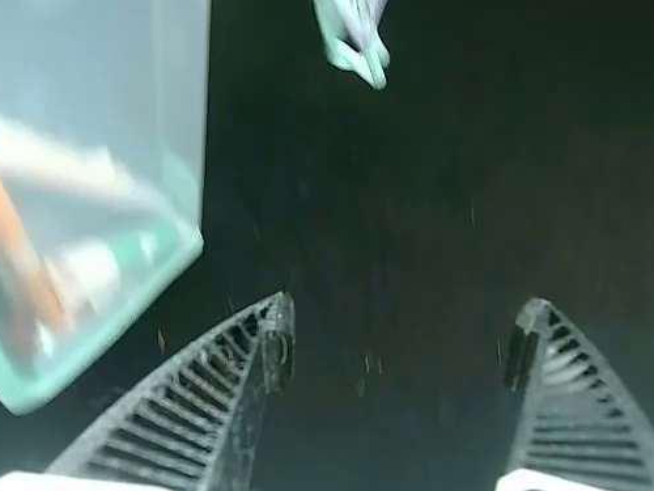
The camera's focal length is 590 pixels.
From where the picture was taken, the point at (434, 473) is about 12.5 inches away.
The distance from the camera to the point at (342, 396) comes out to 12.8 inches.
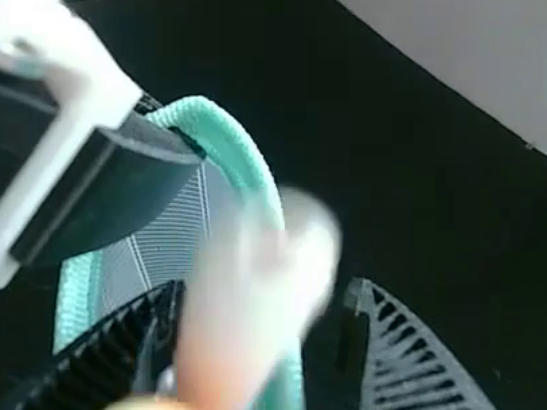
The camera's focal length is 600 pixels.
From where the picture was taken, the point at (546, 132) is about 22.5 inches away.
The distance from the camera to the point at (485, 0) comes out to 22.6 inches.
